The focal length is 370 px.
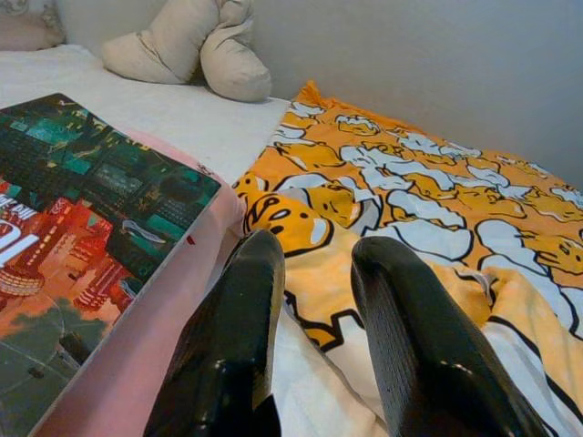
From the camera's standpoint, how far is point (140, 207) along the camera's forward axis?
23.7 centimetres

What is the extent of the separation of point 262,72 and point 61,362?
992 millimetres

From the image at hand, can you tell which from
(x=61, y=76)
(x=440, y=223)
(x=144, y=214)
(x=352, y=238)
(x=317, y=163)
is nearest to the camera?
(x=144, y=214)

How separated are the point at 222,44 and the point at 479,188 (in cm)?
75.4

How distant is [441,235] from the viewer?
0.54 meters

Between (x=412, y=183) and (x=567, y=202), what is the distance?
39.3cm

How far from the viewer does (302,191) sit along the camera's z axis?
0.50m

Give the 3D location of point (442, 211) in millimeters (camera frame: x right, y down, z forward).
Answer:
(257, -5, 618)

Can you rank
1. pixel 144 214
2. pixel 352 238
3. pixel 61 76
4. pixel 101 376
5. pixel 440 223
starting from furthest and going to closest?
pixel 61 76
pixel 440 223
pixel 352 238
pixel 144 214
pixel 101 376

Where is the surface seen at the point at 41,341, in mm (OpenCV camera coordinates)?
(-104, 53, 154)

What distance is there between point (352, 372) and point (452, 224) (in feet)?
1.24

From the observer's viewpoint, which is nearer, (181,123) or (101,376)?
(101,376)

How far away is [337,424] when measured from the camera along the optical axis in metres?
0.26

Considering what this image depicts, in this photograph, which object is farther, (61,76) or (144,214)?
(61,76)

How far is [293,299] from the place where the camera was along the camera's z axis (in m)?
0.33

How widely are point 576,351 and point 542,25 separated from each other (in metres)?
1.01

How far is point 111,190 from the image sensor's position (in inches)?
9.26

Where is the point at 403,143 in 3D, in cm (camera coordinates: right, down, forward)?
(29.7, -18.6, 96.2)

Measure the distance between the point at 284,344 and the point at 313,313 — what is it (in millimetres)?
36

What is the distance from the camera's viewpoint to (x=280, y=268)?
93 mm

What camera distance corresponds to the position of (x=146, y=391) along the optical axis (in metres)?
0.18

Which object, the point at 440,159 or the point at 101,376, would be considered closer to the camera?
the point at 101,376

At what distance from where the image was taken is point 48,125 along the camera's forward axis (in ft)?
0.83
